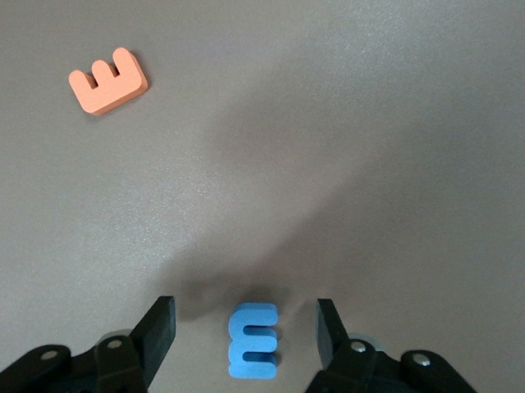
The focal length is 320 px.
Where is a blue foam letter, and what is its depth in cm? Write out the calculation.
Location: (254, 341)
Opposite edges: (252, 377), (253, 303)
Apparent span = sqrt((253 - 252)^2 + (377 - 303)^2) = 74 px
Real span ≈ 3.8 cm
Distance = focal length * real span / apparent span = 320 * 3.8 / 74 = 16.4 cm
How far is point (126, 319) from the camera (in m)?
0.16
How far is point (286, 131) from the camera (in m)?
0.15
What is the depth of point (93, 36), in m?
0.15
